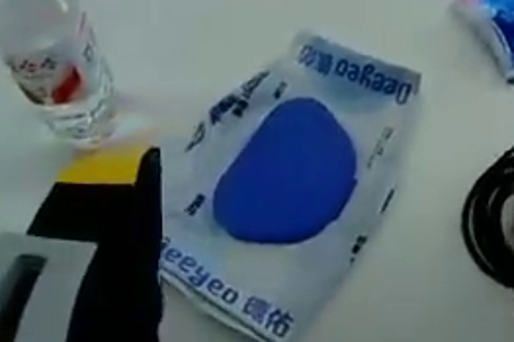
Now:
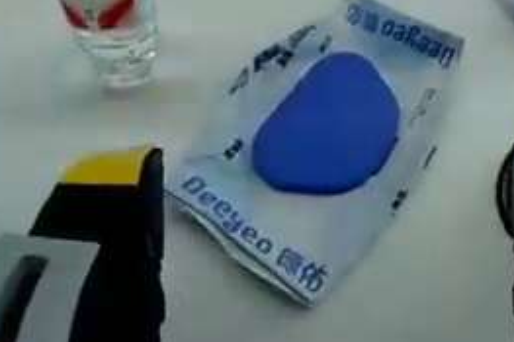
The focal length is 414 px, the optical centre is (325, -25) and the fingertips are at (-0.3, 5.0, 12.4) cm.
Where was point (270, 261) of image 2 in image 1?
[236, 311]
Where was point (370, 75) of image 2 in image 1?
[325, 119]
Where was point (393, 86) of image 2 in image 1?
[349, 129]
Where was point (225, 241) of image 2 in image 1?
[192, 294]
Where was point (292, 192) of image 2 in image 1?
[254, 243]
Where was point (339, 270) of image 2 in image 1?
[304, 315]
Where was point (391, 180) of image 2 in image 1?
[351, 225]
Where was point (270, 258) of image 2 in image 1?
[237, 308]
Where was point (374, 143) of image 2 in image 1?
[332, 188]
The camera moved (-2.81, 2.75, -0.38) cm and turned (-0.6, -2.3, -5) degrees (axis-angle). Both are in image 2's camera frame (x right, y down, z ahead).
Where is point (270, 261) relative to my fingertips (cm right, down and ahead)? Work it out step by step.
In image 1: (236, 311)
Lens distortion: too large to triangulate
Depth by eye ≈ 16.6 cm
Right of the camera ≈ -2.7 cm
Down from the camera ≈ 14.0 cm
Offset = (right, down, depth) − fingertips = (-2.7, 14.0, 16.6) − (-0.3, 5.0, 12.4) = (-2.4, 9.0, 4.2) cm
If I closed now, would that point be between the fingertips? no
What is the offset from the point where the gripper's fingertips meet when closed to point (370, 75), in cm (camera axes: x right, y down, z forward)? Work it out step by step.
In image 1: (325, 119)
Lens distortion: small
Without the rotation = (325, 119) rotated by (0.6, 2.3, 5) degrees = (329, 114)
Disparity in x = 329 − 370 = -41 px
Pixels from centre = 329 − 325 = 4 px
Depth = (focal length × move right − pixels from centre × move ahead) ÷ disparity = (414 × (-2.81) − 4 × (-0.38)) ÷ (-41) = (-1163.34 − (-1.52)) ÷ (-41) = -1161.82 ÷ (-41) = 28.3 cm
Right of the camera ≈ 3.1 cm
Down from the camera ≈ 7.0 cm
Offset = (right, down, depth) − fingertips = (3.1, 7.0, 28.3) − (-0.3, 5.0, 12.4) = (3.4, 2.0, 15.9) cm
If I closed now, would that point be between the fingertips? no
